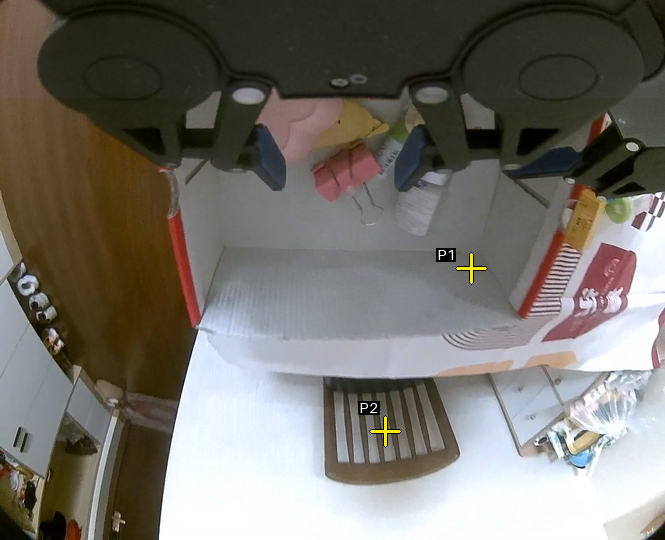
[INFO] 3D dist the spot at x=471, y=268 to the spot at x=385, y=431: 0.911 m
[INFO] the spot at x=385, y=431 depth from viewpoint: 0.971 m
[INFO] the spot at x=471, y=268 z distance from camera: 0.296 m
